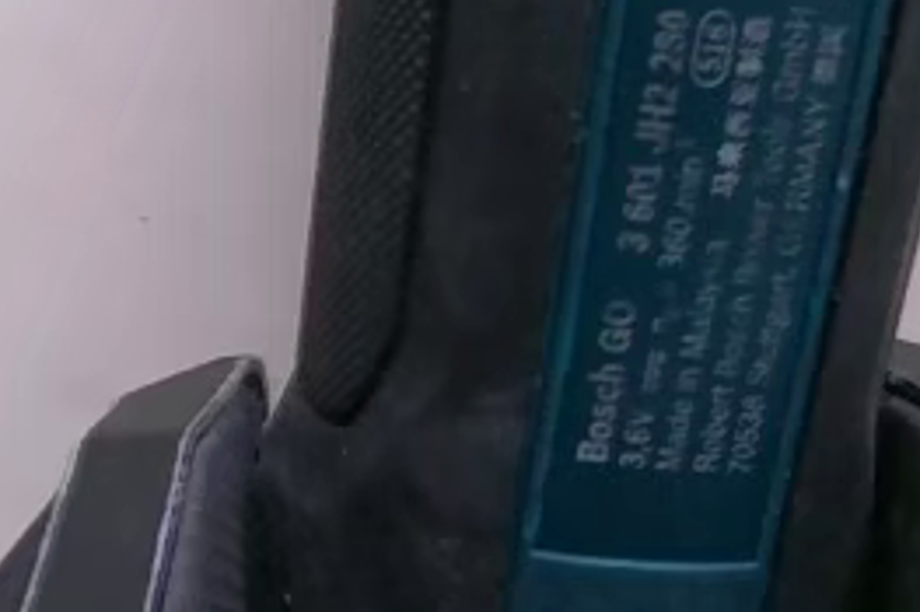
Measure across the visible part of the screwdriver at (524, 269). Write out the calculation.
Physical size ≈ 3.2 cm
Opposite edges: (313, 240), (892, 321)
Size in the image = √((892 − 313)² + (321 − 240)²) = 585 px
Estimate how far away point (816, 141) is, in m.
0.070
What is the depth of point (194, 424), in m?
0.082
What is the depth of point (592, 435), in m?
0.073
